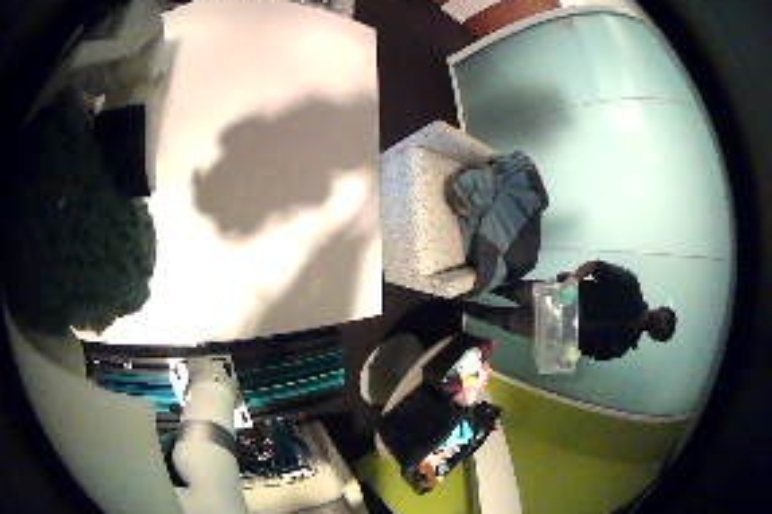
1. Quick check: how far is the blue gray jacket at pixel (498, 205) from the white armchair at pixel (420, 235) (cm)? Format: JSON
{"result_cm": 53.7}
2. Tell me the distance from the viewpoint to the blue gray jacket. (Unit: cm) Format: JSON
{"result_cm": 100.1}
